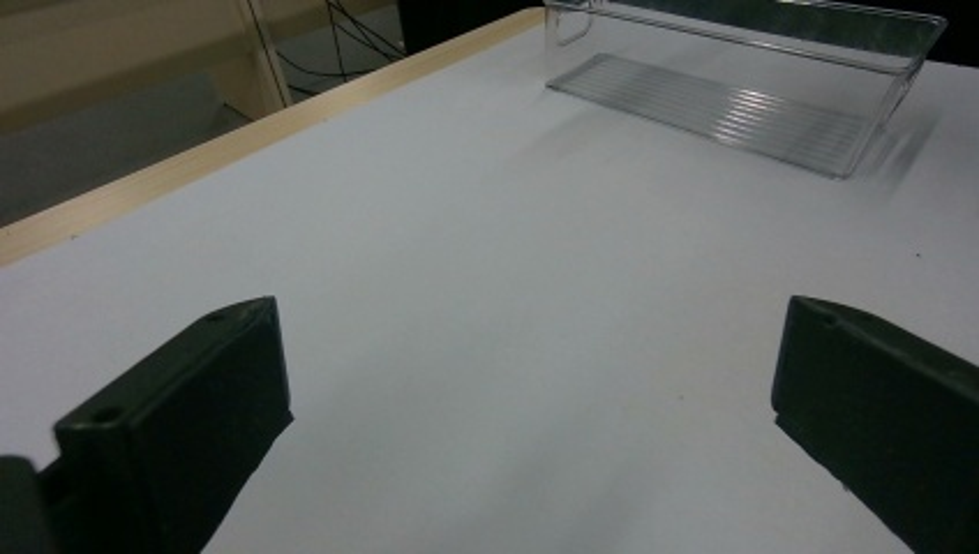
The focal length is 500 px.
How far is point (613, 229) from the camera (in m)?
0.311
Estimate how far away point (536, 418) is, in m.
0.220
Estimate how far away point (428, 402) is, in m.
0.228
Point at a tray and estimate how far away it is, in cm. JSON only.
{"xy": [772, 75], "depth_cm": 34.4}
